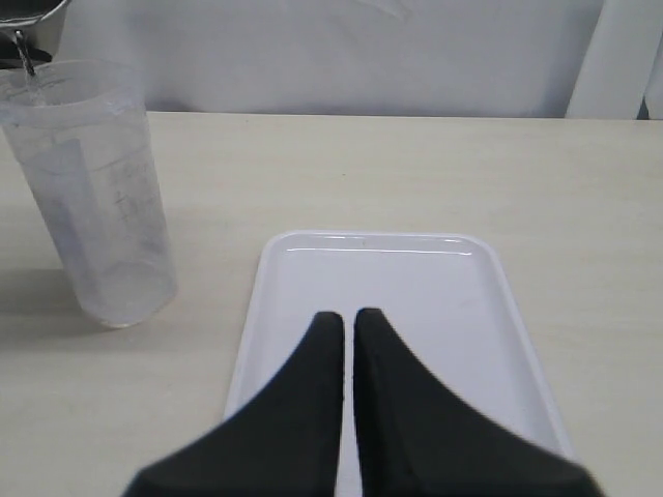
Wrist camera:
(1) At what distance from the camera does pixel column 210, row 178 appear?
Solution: 548 mm
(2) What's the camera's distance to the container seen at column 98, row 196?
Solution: 307 mm
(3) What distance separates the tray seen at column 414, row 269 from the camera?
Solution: 427 mm
